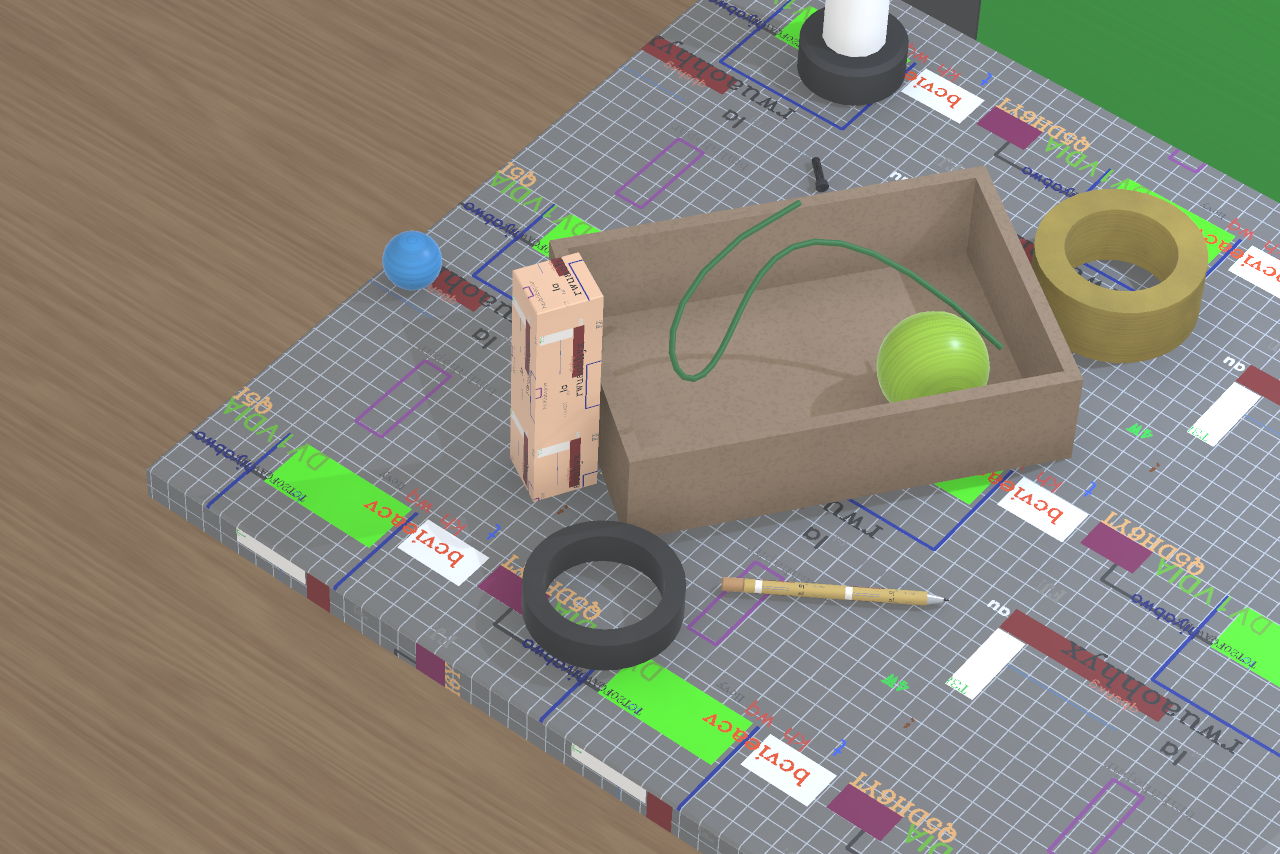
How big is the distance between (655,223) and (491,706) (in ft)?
1.181

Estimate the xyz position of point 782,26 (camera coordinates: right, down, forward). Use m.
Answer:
(0.101, -0.285, 3.121)

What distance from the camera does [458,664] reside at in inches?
107.10

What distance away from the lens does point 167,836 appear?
371.5 centimetres

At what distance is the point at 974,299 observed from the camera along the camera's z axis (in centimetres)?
294.1

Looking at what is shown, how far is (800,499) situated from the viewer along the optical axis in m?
2.809

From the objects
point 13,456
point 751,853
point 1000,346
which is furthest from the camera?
point 13,456

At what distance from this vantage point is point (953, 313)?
9.620ft

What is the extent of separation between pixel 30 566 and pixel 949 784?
144.3 cm

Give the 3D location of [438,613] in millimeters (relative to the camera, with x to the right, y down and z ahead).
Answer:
(-126, 117, 2747)

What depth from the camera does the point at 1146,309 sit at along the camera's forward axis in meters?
2.878

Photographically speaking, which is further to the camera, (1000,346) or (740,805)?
(1000,346)

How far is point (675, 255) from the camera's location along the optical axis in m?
2.894

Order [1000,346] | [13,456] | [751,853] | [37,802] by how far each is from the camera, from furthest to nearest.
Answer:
[13,456] → [37,802] → [1000,346] → [751,853]

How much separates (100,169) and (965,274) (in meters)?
1.498

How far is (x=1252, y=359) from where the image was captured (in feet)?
9.568

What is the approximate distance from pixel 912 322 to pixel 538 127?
4.987 ft

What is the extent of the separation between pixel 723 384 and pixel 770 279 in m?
0.095

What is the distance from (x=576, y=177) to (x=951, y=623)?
18.05 inches

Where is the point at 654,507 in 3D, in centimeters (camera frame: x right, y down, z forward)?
(0.9, 5.1, 277.6)

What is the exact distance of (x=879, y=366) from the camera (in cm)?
283.9

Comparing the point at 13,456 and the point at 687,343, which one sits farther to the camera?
the point at 13,456

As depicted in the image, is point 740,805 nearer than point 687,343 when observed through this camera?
Yes
